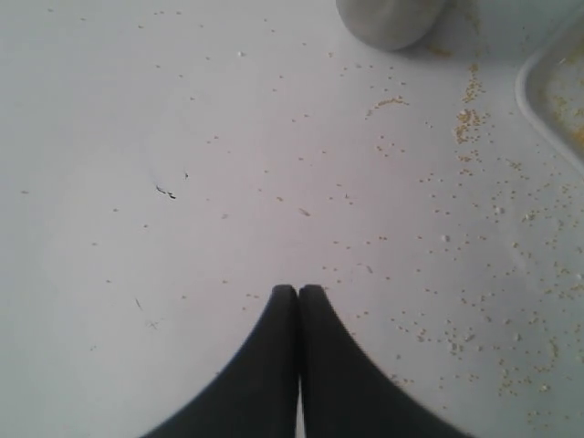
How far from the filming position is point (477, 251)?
29.2 cm

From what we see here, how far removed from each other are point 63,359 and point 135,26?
0.706ft

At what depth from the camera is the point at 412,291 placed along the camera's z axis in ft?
0.935

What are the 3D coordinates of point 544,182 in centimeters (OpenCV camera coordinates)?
(16.9, -1.1, 30.2)

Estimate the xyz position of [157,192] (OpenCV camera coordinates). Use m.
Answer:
(-0.085, -0.004, 0.286)

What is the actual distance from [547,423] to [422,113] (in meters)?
0.209

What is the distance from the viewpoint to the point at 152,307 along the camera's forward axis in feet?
0.898

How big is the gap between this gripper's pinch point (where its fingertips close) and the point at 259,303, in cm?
16.3

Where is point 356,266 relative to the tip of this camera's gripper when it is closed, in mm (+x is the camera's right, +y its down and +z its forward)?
(40, 11, 166)

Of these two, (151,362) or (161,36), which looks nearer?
(151,362)

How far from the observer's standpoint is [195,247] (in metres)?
0.281

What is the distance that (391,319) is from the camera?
281 millimetres

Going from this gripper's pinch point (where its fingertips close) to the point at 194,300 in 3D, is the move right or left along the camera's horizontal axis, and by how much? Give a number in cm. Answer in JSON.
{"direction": "left", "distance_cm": 6.0}

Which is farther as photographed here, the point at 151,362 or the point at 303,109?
the point at 303,109

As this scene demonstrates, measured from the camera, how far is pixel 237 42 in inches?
12.06

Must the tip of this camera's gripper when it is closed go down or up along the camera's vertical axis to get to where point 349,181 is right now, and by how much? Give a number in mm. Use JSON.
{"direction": "up", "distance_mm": 43}

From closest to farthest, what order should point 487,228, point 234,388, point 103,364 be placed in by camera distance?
point 234,388 < point 103,364 < point 487,228

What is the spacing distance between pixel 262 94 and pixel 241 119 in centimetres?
2.2

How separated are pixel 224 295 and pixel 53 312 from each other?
0.332ft

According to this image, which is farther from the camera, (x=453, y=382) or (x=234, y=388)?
(x=453, y=382)

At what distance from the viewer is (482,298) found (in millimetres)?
287

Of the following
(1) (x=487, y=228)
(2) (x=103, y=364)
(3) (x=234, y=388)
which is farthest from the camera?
(1) (x=487, y=228)

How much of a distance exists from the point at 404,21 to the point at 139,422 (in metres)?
0.281

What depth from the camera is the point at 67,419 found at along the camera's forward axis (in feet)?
0.856

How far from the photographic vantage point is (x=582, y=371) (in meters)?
0.284

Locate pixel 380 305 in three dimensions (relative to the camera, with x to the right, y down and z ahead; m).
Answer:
(0.056, 0.067, 0.282)

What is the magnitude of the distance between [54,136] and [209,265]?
5.06 inches
